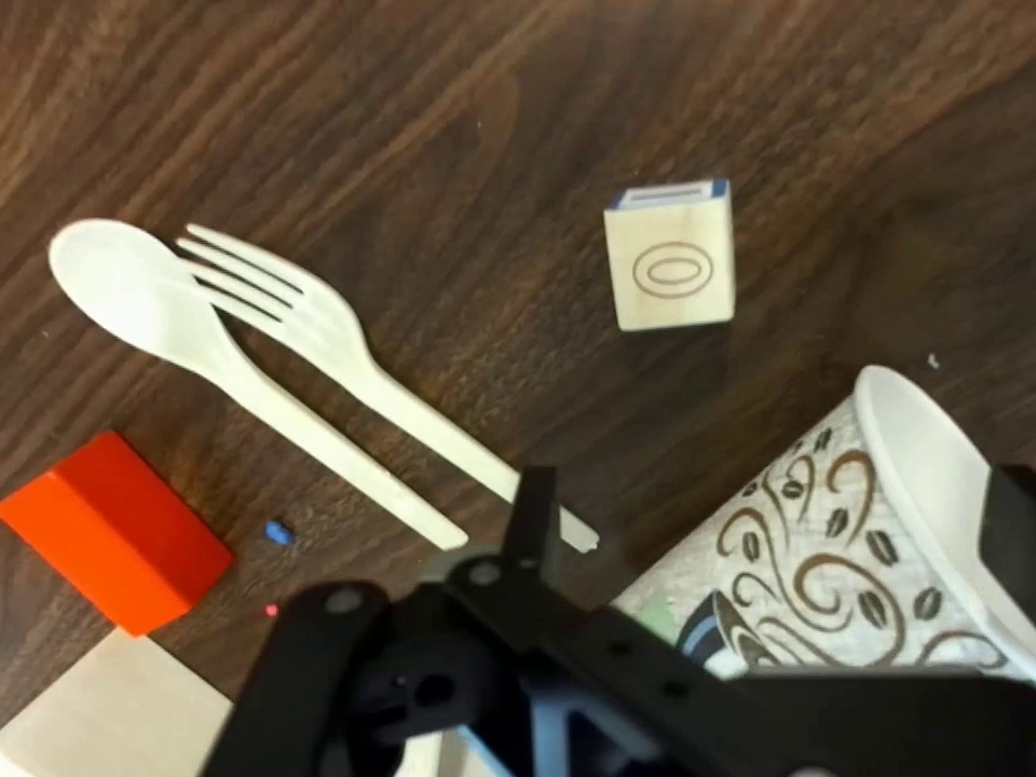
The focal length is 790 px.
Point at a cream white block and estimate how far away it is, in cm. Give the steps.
Pixel: (671, 271)
Edges: (608, 262), (733, 249)
Apparent size = sqrt((733 - 608)^2 + (262 - 249)^2) = 126 px
Real size: about 3.1 cm
Distance = focal length * real size / apparent size = 790 * 3.1 / 126 = 19.4 cm
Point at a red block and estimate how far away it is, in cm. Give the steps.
Pixel: (116, 534)
Edges: (51, 469), (190, 609)
Apparent size = sqrt((190 - 51)^2 + (609 - 469)^2) = 197 px
Real size: about 6.0 cm
Distance = focal length * real size / apparent size = 790 * 6.0 / 197 = 24.1 cm
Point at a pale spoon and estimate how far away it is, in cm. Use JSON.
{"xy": [256, 390], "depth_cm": 24.5}
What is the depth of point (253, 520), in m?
0.278
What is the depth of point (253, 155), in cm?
22.0
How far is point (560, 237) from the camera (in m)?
0.223
